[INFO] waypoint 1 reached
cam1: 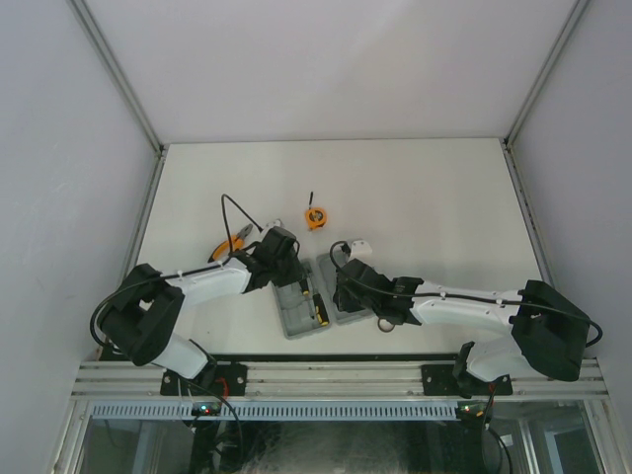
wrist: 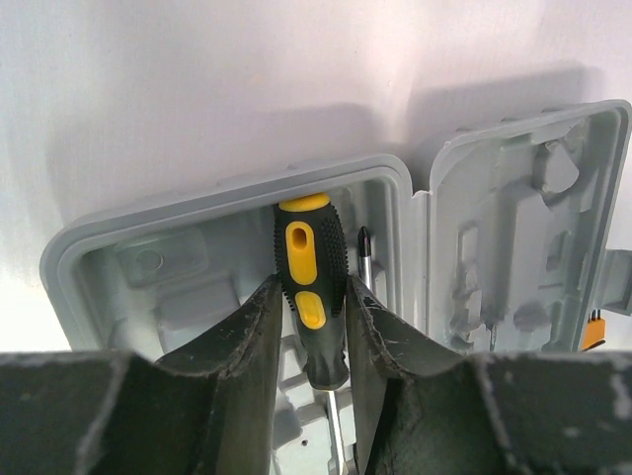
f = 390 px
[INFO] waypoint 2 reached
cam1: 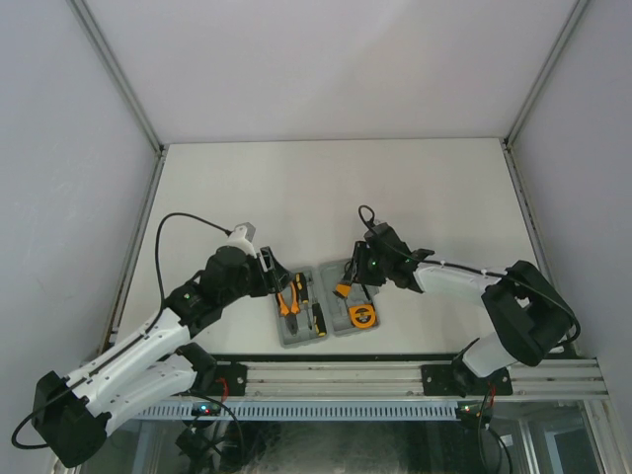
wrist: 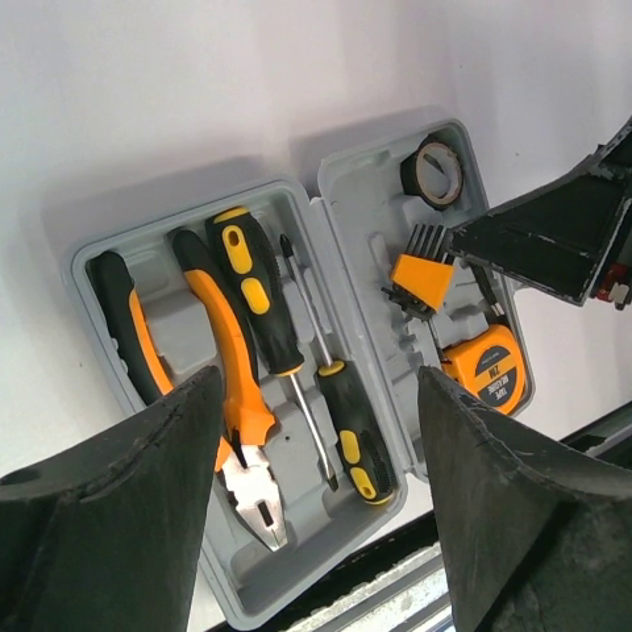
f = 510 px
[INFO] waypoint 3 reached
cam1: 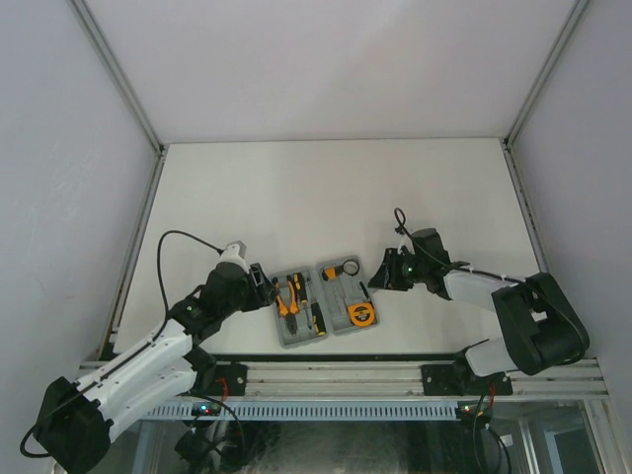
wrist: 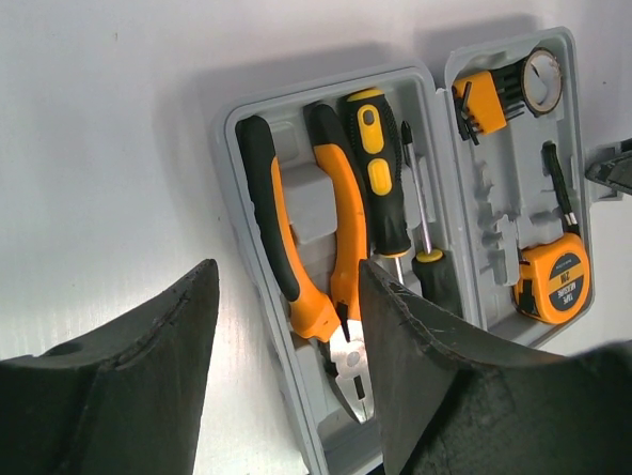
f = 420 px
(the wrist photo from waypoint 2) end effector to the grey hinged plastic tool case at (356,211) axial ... 157 mm
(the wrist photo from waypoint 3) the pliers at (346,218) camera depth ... 199 mm
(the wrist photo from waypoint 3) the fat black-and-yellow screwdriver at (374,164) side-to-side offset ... Right by 41 mm
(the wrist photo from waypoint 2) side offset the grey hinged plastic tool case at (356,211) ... Right by 20 mm
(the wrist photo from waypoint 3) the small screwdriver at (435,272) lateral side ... Right
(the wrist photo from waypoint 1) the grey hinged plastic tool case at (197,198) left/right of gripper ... Left
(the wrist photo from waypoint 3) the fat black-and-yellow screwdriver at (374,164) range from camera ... 198 mm
